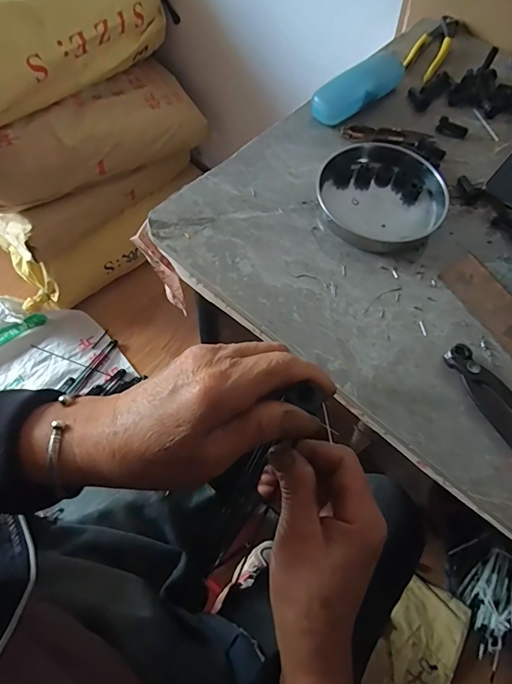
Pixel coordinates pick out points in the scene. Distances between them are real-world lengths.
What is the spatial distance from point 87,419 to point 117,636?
0.770ft

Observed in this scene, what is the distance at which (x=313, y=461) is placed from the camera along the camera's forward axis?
10.53 inches

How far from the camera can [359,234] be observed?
1.548ft

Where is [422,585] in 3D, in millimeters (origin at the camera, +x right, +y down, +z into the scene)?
(400, 587, 1036)

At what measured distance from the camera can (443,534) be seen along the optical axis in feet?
3.453

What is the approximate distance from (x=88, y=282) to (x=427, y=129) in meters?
1.038

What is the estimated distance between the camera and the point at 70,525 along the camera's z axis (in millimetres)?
478

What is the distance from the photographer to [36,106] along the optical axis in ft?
3.086

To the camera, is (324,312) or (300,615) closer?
(300,615)

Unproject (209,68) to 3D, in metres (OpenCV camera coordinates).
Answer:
(-0.142, -0.827, 1.300)

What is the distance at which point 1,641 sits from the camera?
0.236 metres

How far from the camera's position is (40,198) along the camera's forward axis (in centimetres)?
105.7

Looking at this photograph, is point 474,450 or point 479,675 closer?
point 474,450

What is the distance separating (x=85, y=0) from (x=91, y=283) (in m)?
0.693

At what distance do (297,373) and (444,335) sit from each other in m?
0.251

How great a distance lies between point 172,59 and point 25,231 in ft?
2.137

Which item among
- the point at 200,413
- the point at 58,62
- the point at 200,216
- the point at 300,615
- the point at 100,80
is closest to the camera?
the point at 200,413

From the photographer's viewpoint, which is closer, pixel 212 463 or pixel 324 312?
pixel 212 463

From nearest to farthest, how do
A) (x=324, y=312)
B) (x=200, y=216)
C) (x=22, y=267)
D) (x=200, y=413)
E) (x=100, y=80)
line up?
1. (x=200, y=413)
2. (x=324, y=312)
3. (x=200, y=216)
4. (x=100, y=80)
5. (x=22, y=267)

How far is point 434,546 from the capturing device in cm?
105.3

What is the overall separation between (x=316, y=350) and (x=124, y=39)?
1025 millimetres

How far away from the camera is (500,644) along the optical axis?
936 mm

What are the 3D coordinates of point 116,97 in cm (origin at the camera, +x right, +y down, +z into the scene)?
(-34.7, -60.8, 107.0)
